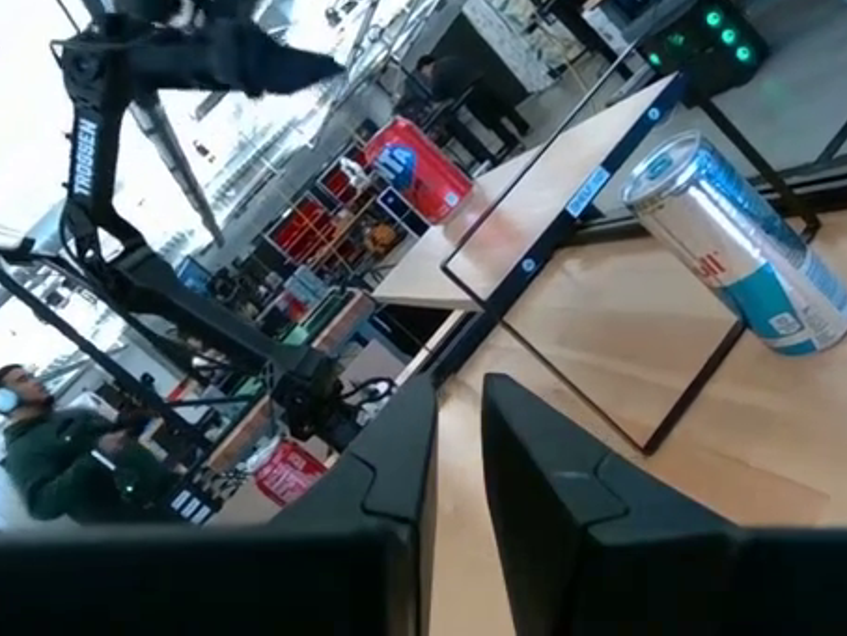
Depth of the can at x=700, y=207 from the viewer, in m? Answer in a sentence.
The camera is separated from the can at x=700, y=207 by 0.307 m.
